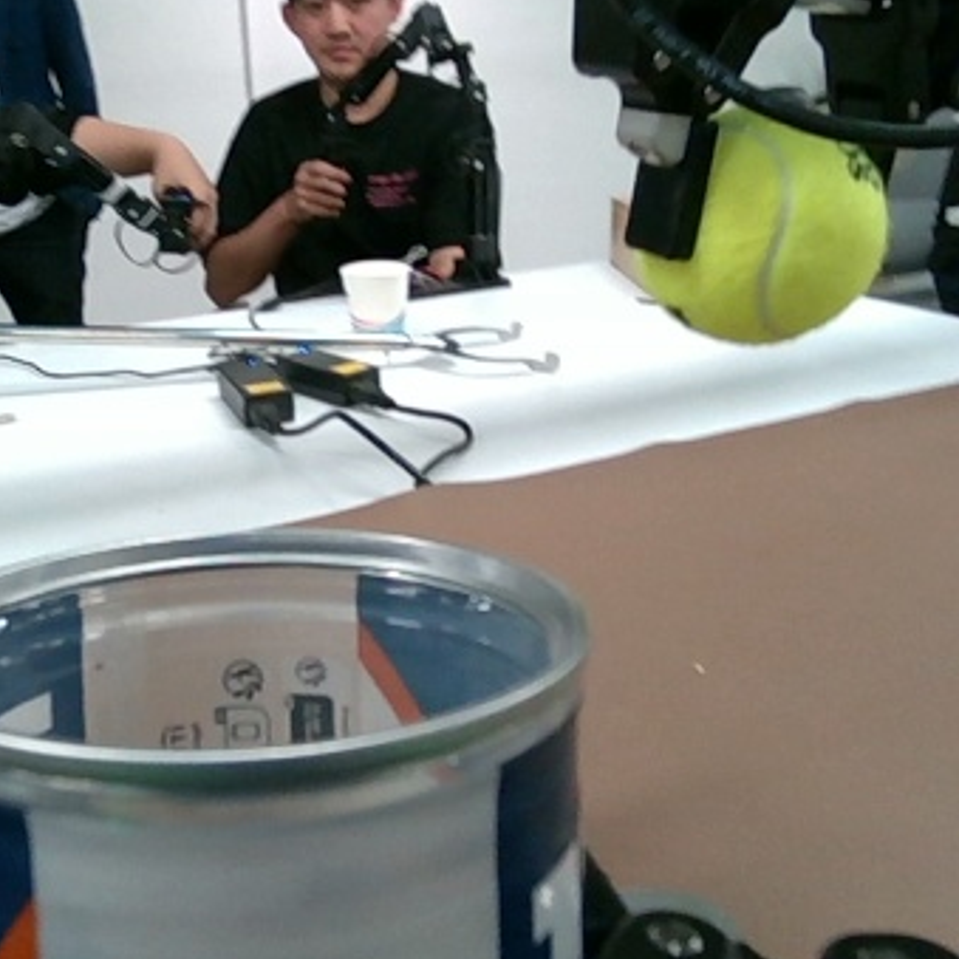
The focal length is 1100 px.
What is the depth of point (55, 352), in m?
1.203
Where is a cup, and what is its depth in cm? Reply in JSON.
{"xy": [374, 287], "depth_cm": 117.3}
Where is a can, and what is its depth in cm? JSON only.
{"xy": [236, 790], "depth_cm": 8.2}
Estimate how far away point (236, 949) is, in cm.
8.4
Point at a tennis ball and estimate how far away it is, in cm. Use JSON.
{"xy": [790, 247], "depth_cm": 30.9}
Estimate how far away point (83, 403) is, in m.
1.011
